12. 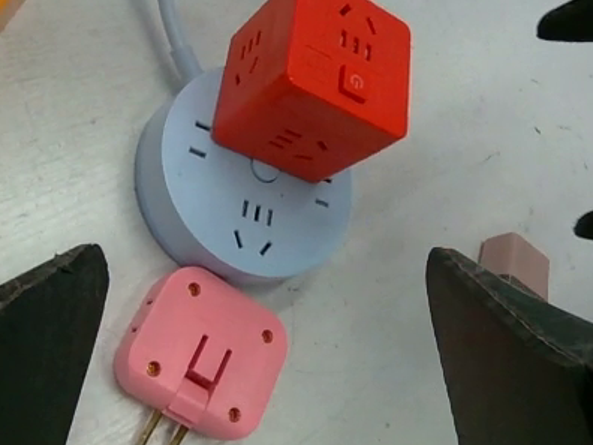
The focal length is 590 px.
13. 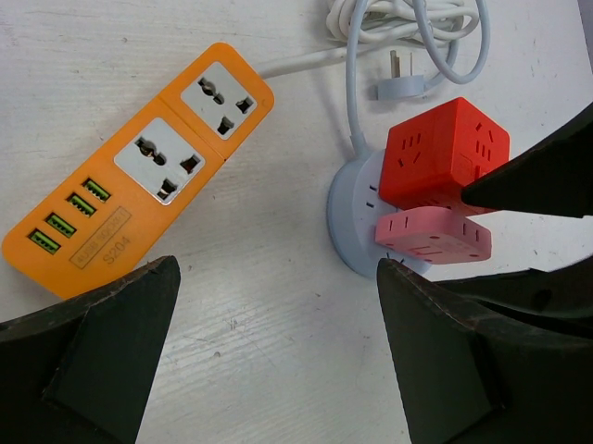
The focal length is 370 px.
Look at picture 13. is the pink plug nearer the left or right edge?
Right
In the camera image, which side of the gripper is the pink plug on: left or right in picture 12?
Left
